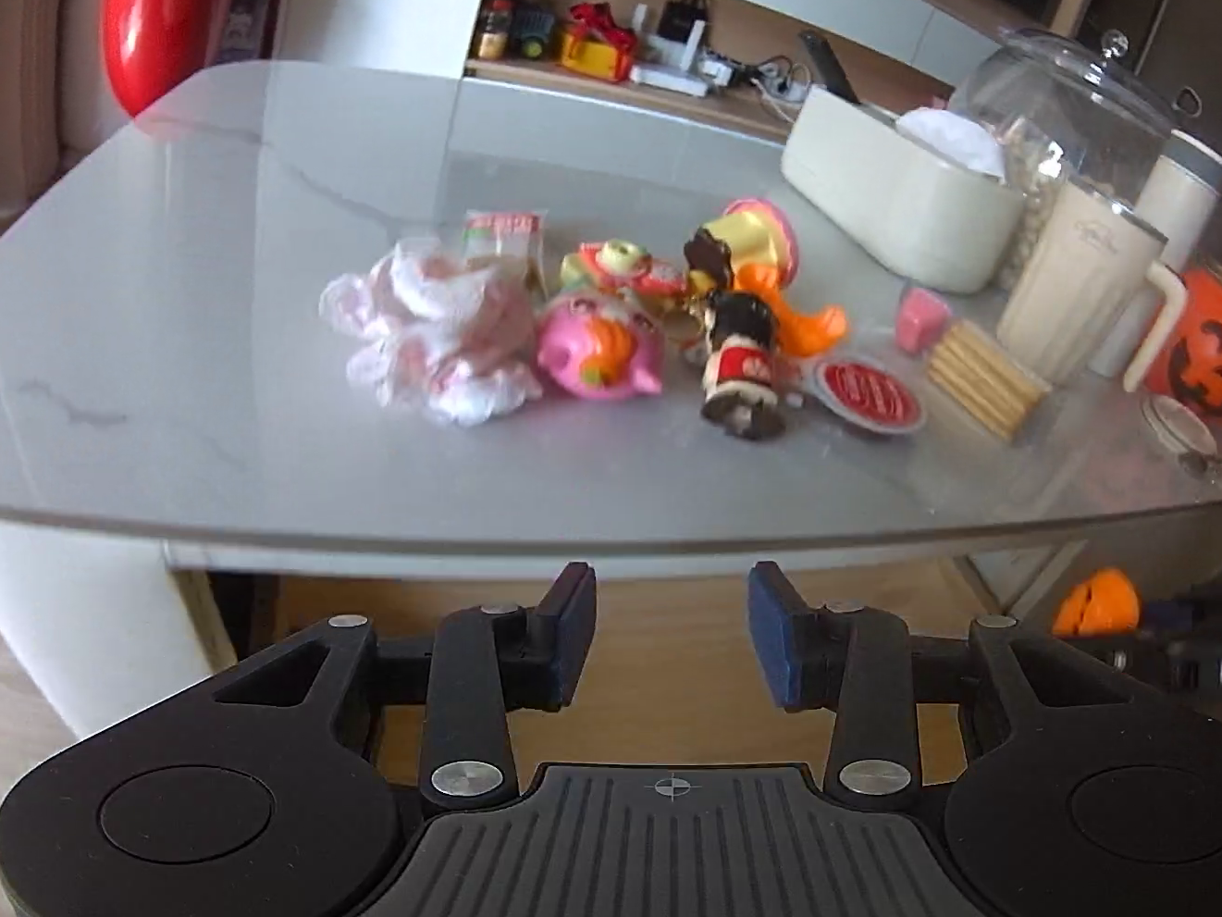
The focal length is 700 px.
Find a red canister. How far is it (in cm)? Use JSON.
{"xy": [1215, 365], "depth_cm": 42.3}
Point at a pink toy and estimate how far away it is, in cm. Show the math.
Position in the image: (598, 344)
Opposite edges: (538, 342), (663, 346)
Apparent size = √((663 − 538)² + (346 − 342)²) = 125 px
True size ≈ 3.9 cm
Depth = focal length × true size / apparent size = 700 × 3.9 / 125 = 21.8 cm
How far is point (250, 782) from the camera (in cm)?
5.5
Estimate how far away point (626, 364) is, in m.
0.210
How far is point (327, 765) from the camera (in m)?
0.061
